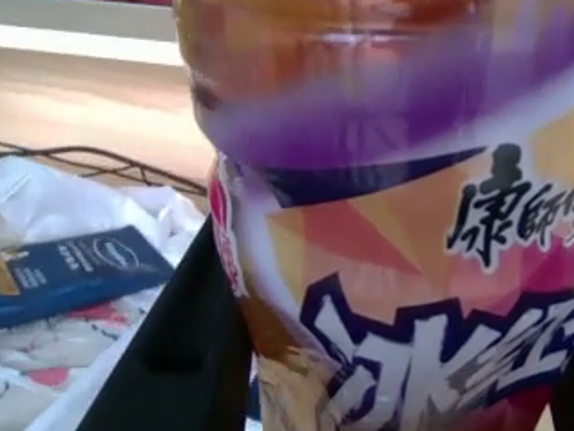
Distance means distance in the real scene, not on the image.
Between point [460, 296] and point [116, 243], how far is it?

0.481 m

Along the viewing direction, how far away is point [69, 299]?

0.462 m

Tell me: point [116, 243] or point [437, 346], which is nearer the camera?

Point [437, 346]

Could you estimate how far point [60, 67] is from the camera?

0.662 m

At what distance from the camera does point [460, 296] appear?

0.071 m

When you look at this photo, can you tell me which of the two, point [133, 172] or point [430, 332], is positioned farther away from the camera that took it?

Point [133, 172]

